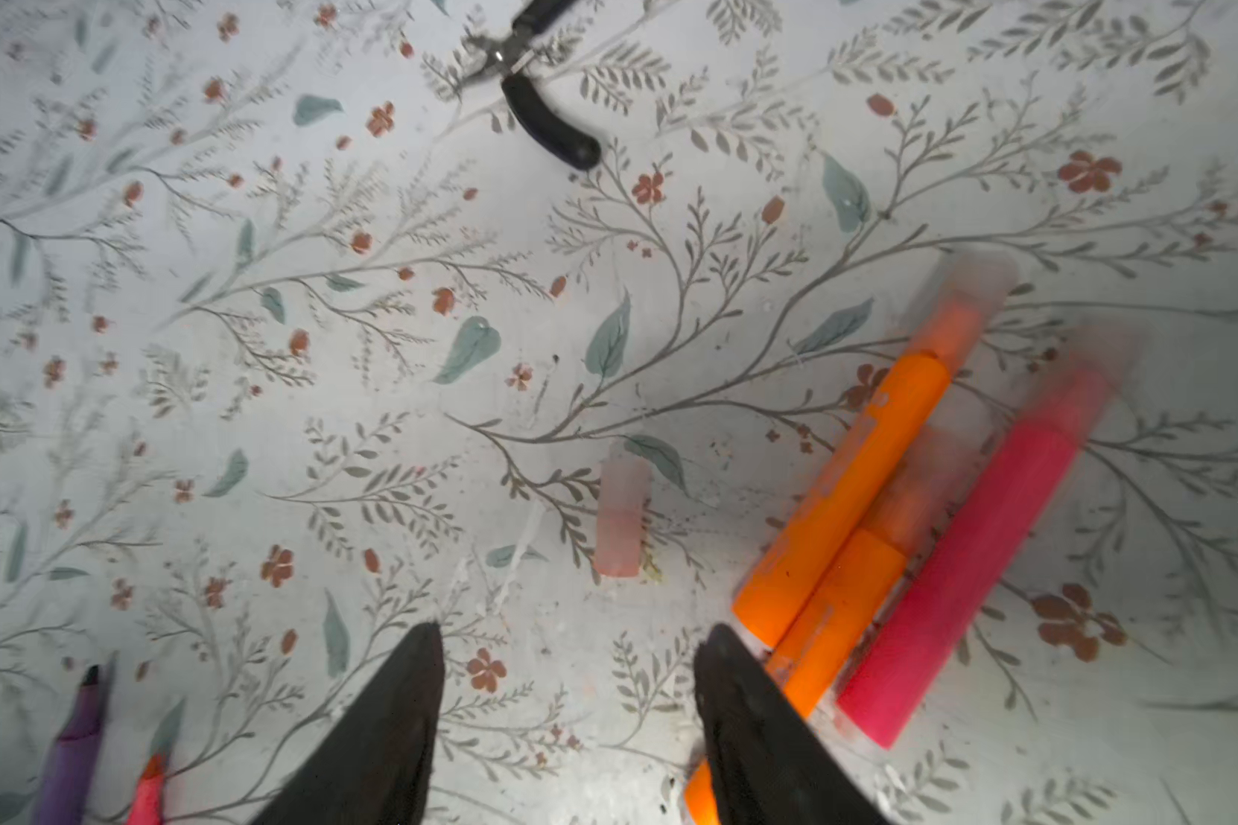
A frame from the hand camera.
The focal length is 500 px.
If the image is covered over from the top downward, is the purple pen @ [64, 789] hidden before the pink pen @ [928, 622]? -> no
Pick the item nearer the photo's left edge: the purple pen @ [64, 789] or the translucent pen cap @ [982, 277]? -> the purple pen
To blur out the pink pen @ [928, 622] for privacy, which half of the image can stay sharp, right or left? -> left
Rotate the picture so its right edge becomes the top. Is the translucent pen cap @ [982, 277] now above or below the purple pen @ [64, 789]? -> above
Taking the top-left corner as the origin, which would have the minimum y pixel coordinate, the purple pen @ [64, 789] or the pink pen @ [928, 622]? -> the pink pen
